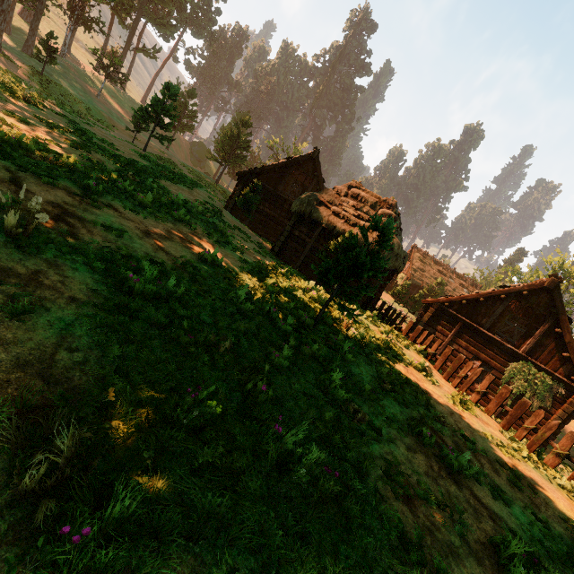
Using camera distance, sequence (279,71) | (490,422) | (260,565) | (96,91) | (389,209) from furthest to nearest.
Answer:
(279,71), (96,91), (389,209), (490,422), (260,565)

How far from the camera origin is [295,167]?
22.9 m

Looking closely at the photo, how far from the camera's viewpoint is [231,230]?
1492 cm

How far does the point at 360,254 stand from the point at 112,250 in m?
5.55

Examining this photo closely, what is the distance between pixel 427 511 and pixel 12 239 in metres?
7.06

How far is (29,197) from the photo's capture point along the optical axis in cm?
564

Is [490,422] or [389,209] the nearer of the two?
[490,422]

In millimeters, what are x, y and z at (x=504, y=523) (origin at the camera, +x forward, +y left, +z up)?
(4742, -3594, -3905)

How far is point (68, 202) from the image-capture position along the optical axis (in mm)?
6527

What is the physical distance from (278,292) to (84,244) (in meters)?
5.65

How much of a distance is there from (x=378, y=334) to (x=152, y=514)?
1062 cm

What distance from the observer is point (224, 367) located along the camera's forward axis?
14.0 ft

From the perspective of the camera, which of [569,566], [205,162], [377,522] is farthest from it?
[205,162]

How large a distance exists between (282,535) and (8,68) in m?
32.7

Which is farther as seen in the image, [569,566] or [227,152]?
[227,152]

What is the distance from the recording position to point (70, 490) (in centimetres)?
207

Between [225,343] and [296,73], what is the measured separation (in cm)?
9327

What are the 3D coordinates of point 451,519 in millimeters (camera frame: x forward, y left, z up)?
(4109, -2356, -3332)

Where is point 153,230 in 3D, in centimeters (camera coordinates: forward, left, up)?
(808, 375, 158)

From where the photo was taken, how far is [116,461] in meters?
2.41

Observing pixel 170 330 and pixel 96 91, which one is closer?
pixel 170 330

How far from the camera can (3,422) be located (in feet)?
6.71

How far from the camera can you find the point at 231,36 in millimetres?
70500
